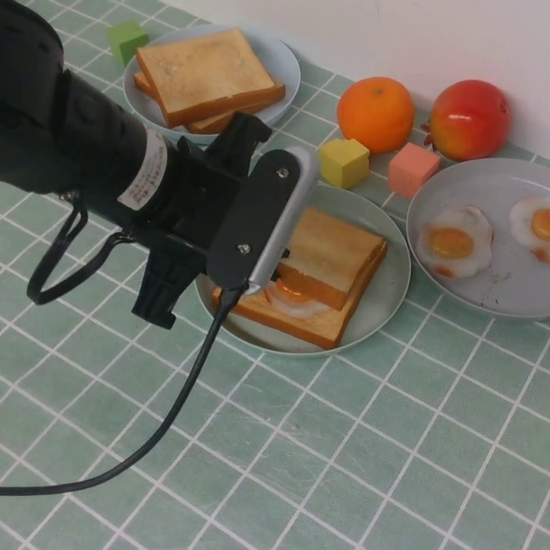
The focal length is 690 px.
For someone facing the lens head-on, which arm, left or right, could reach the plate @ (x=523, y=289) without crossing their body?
Left.
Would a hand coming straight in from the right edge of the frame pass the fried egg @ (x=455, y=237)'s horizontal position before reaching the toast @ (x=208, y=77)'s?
Yes.
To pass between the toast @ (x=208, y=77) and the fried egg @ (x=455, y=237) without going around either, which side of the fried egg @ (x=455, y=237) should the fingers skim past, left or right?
Left.
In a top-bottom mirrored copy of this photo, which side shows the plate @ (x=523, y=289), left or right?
Right.
